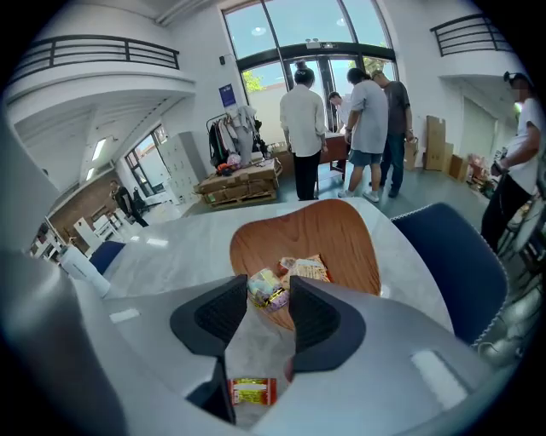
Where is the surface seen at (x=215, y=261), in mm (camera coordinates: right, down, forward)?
(-139, 120, 301)

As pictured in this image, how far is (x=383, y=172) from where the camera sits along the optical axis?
1.461m

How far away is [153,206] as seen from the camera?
4.082 m

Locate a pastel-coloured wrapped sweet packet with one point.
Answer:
(266, 288)

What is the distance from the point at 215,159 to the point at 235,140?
1.900 feet

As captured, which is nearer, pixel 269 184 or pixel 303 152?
pixel 303 152

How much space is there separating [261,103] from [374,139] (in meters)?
2.388

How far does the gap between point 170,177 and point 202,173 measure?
3.554 ft

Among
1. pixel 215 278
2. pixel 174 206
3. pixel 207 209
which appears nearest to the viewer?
pixel 215 278

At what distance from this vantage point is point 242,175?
1.715 meters

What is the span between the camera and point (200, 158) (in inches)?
113.78

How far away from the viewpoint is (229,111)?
2044 millimetres

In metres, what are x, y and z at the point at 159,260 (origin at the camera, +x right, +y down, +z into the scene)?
(-0.371, 0.153, 0.338)

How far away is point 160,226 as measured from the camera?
53.1 cm

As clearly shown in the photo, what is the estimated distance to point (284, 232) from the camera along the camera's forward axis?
0.893 feet

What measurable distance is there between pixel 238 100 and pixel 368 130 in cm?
239.3

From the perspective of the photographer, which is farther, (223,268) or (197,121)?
(197,121)

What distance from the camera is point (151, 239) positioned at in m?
0.451
